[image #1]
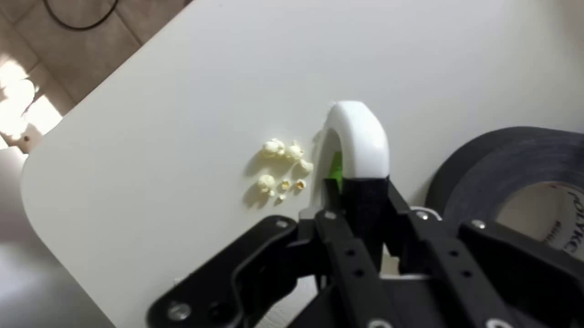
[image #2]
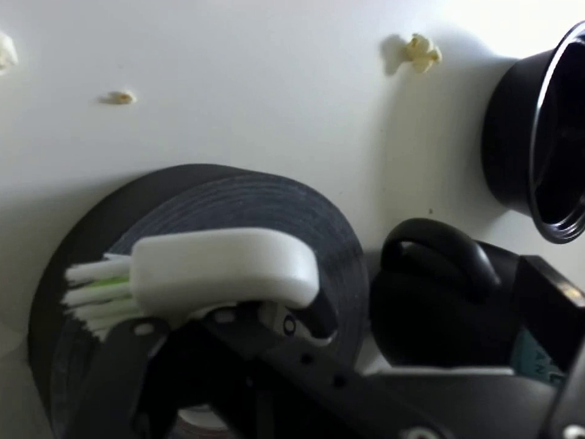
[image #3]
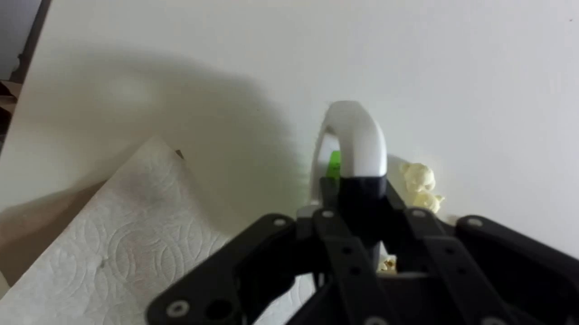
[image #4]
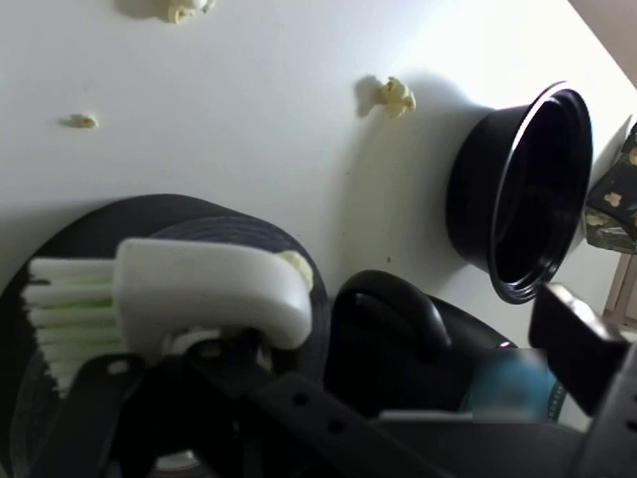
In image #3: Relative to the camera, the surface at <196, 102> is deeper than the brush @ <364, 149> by 0.07 m.
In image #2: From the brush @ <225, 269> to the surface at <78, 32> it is 0.12 m.
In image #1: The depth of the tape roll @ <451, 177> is 0.27 m.
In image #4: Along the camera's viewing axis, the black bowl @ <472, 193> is 0.38 m out.
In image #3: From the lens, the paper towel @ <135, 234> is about 0.23 m away.
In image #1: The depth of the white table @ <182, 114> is 0.31 m.
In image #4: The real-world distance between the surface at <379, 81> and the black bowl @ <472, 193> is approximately 0.12 m.
